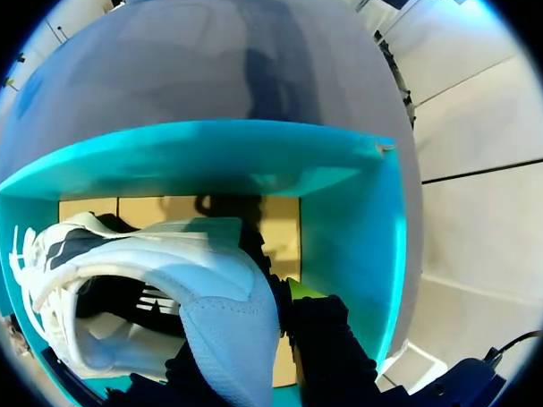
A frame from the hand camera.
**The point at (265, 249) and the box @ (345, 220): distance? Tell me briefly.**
Looks like 105 mm.

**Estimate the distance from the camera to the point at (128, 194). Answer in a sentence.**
It's 154 mm away.

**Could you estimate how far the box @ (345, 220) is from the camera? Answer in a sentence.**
That's 113 mm.

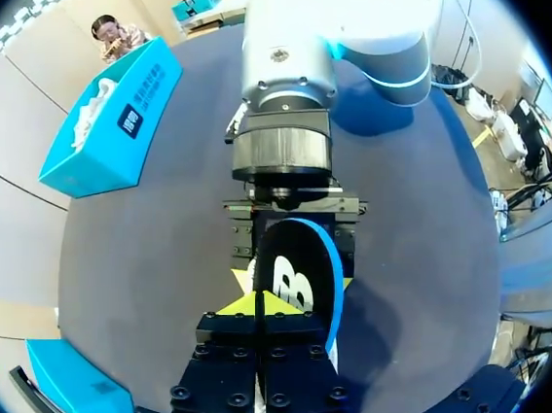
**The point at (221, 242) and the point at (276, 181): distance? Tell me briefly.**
Looks like 161 mm.

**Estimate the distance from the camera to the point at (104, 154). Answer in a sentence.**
It's 236 mm away.

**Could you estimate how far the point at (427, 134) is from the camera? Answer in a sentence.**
That's 264 mm.

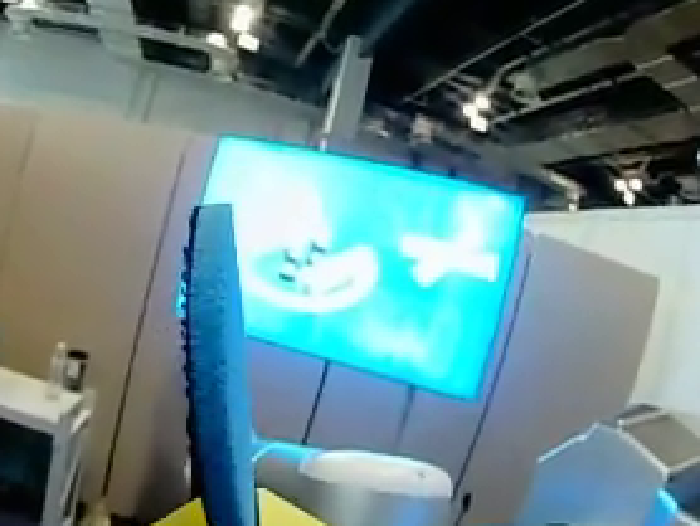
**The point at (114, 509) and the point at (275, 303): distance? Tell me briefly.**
Looks like 1363 mm.

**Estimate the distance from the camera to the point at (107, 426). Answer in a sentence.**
It's 2097 mm away.

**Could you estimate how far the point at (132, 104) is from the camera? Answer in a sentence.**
That's 6867 mm.

